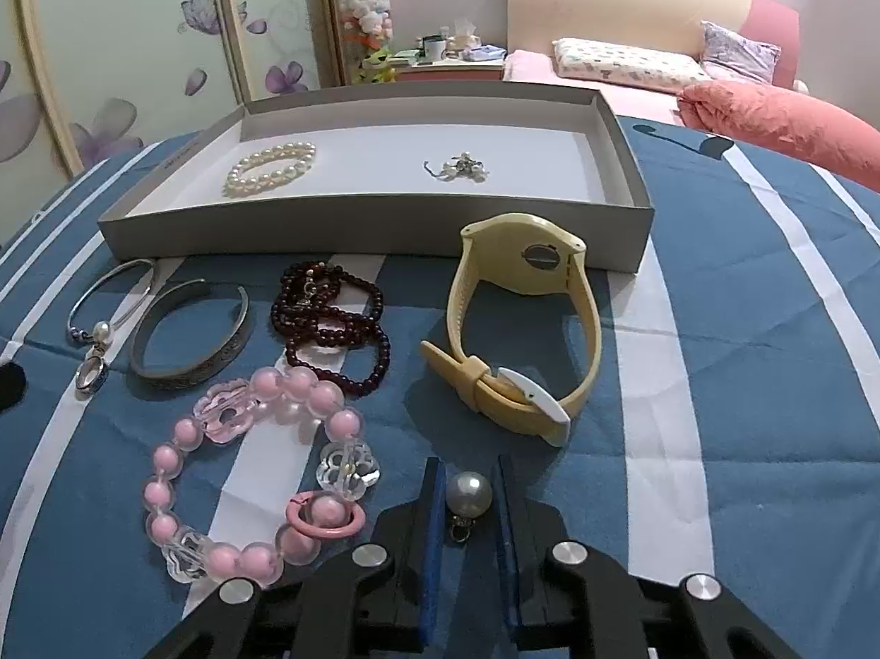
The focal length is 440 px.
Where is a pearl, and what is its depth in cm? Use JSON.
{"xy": [467, 491], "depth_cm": 11.6}
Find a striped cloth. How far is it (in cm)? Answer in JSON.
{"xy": [805, 421], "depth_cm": 13.3}
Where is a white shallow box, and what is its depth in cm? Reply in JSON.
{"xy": [554, 150], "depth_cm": 27.5}
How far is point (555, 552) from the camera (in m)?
0.073
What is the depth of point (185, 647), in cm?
4.5
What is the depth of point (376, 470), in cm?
12.5
